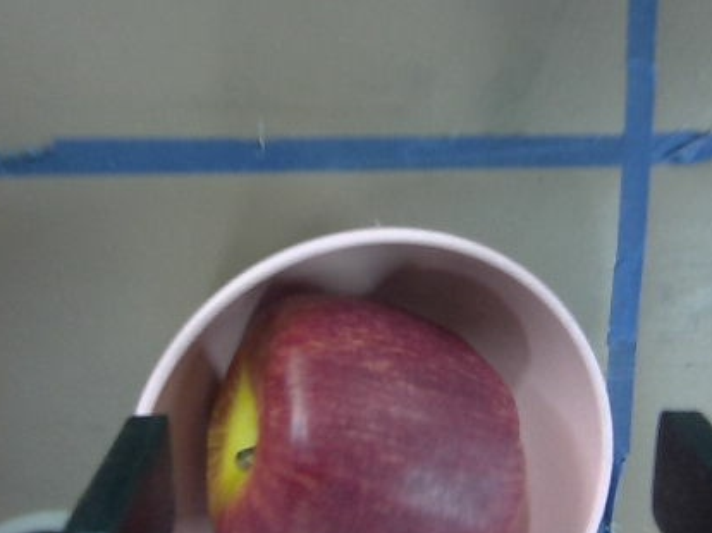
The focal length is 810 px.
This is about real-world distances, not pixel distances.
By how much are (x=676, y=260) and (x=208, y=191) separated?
5.87 inches

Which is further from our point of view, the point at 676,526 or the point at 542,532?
the point at 542,532

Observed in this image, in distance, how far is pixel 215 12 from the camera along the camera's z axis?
8.37 inches

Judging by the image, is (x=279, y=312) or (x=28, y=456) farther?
(x=28, y=456)

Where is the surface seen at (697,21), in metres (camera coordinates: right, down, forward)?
(0.105, -0.075, 0.245)

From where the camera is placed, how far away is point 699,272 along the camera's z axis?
0.855 ft

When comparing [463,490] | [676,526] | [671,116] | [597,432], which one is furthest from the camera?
[671,116]

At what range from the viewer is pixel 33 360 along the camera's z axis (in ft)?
0.717

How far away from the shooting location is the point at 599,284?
0.831 ft

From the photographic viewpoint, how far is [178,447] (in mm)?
195

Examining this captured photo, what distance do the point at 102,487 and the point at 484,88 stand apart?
16.0cm

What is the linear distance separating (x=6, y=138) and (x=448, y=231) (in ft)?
0.407

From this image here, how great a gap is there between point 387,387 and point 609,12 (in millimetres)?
136

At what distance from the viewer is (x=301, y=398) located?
0.571 ft

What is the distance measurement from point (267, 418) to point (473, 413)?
0.158 ft

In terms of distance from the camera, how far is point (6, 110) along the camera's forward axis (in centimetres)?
20.5

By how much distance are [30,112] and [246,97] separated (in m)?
0.056

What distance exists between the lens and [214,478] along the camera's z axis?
186mm

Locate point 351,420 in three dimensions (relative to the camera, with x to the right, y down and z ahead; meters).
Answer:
(-0.001, 0.033, 0.175)

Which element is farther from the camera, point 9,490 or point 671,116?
point 671,116

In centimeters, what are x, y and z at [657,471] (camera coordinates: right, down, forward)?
(5.4, 3.7, 14.6)

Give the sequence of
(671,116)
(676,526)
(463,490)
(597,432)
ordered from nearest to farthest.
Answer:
1. (676,526)
2. (463,490)
3. (597,432)
4. (671,116)

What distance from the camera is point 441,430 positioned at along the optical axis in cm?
18.2
